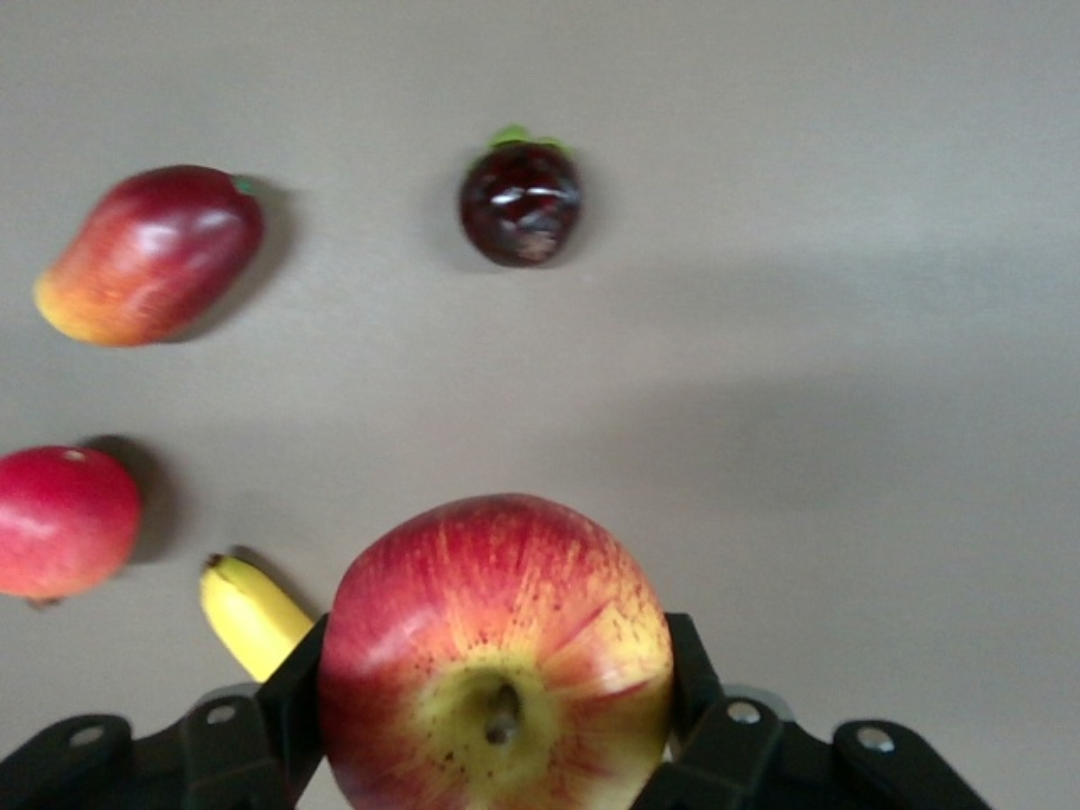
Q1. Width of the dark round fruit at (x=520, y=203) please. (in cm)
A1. 5.5 cm

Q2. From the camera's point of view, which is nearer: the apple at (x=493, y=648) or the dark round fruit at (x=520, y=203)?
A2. The apple

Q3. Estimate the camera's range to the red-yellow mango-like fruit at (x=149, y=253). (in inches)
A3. 11.8 in

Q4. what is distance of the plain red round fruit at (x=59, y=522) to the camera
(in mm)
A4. 317 mm

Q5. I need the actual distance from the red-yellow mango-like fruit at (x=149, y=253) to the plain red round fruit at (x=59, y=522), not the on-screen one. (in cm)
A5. 13.9 cm

